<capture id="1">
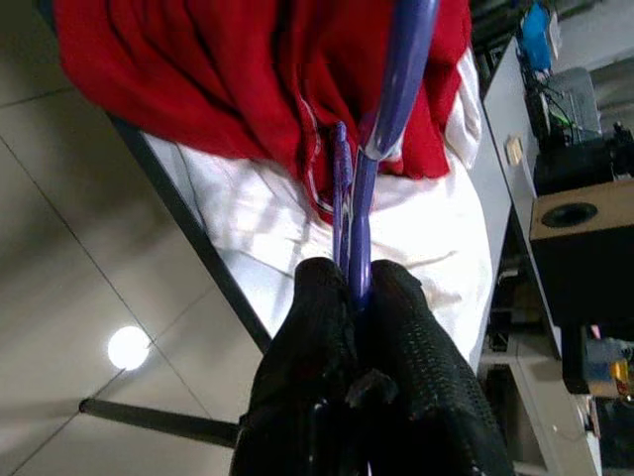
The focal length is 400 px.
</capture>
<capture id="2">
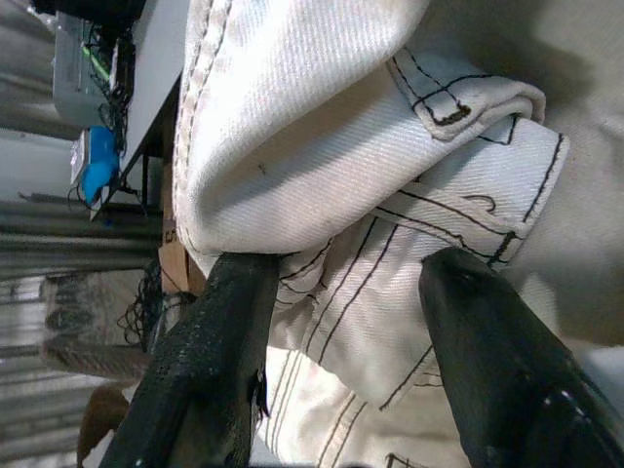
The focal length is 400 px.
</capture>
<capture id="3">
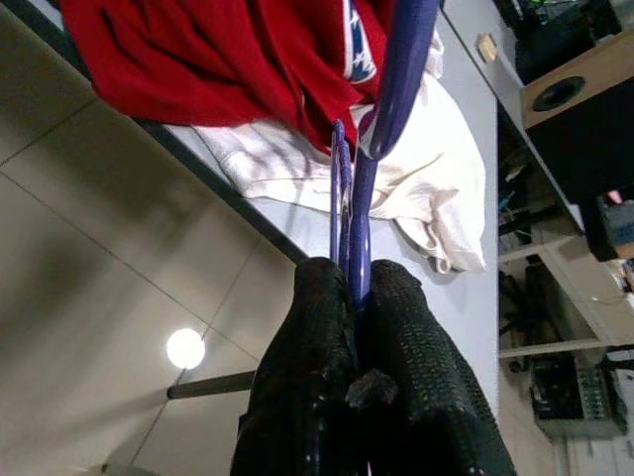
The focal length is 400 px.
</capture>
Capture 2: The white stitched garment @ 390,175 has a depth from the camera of three inches.
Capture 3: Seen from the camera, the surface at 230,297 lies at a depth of forty-three inches.
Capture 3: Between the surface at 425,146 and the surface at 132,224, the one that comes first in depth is the surface at 425,146.
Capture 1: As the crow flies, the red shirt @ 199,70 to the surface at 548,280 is forty-one inches.
